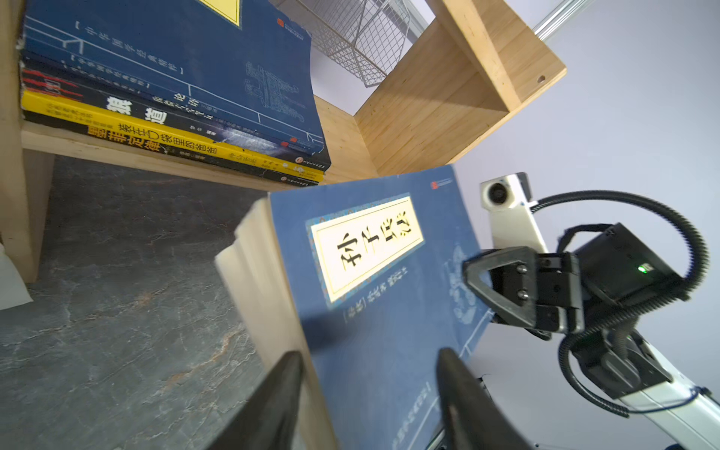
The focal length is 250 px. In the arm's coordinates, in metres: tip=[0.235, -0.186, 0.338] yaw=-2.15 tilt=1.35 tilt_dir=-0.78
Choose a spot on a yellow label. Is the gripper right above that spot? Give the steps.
Yellow label: at (368, 238)
Spot straight below the gripper: (351, 372)
Gap right in the image ≈ -0.004 m
Gap up in the image ≈ 0.052 m
Image right, in the arm's axes = (cos(yaw), sin(yaw)) = (cos(-2.15), sin(-2.15)) = (-0.547, -0.837)
Image up, in the arm's axes = (-sin(yaw), cos(yaw)) = (0.837, -0.547)
Move = gap right * image right + gap up * image up = -0.004 * (-0.547, -0.837) + 0.052 * (0.837, -0.547) = (0.046, -0.025) m
Goal = tip + move = (0.235, -0.186) + (0.046, -0.025) = (0.281, -0.211) m
Distance to move = sqrt(0.046^2 + (-0.025)^2) = 0.052 m
Lined up (within 0.02 m)? 0.052 >= 0.02, so no
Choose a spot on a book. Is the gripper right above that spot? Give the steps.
Book: at (341, 264)
Spot straight below the gripper: (351, 372)
Gap right in the image ≈ -0.016 m
Gap up in the image ≈ 0.034 m
Image right, in the arm's axes = (cos(yaw), sin(yaw)) = (cos(-2.15), sin(-2.15)) = (-0.547, -0.837)
Image up, in the arm's axes = (-sin(yaw), cos(yaw)) = (0.837, -0.547)
Move = gap right * image right + gap up * image up = -0.016 * (-0.547, -0.837) + 0.034 * (0.837, -0.547) = (0.037, -0.005) m
Goal = tip + move = (0.235, -0.186) + (0.037, -0.005) = (0.272, -0.191) m
Distance to move = sqrt(0.037^2 + (-0.005)^2) = 0.037 m
Lined up (within 0.02 m)? 0.037 >= 0.02, so no
